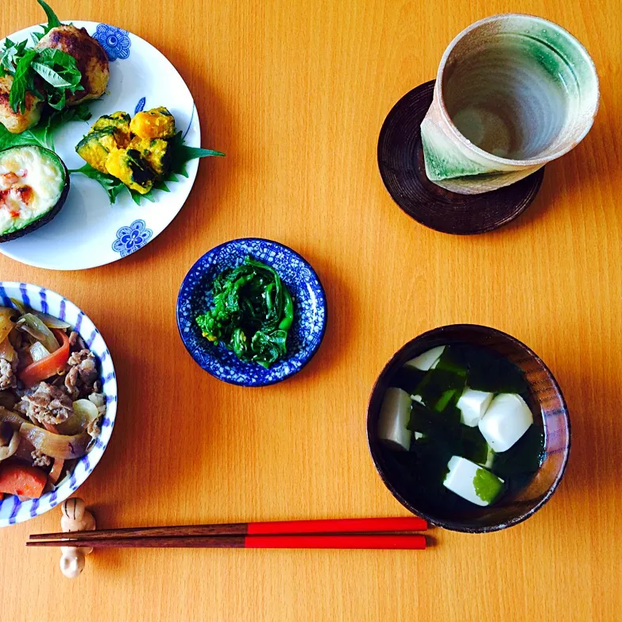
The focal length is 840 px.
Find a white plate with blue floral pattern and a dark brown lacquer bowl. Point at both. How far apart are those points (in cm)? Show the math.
White plate with blue floral pattern: pixel (86, 198), depth ~ 50.8 cm
Dark brown lacquer bowl: pixel (537, 402), depth ~ 44.6 cm
Offset in the image plane ~ 27.7 cm
Depth offset = 50.8 - 44.6 = 6.2 cm
Distance = sqrt(offset in the image plane**2 + depth offset**2) = sqrt(27.7**2 + 6.2**2) = 28.4 cm
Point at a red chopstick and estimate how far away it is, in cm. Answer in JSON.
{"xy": [257, 529], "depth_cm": 47.0}
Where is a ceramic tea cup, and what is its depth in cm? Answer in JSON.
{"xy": [507, 102], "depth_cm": 47.1}
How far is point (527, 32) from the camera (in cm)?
44.1
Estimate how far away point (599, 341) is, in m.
0.49
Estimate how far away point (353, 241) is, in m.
0.50
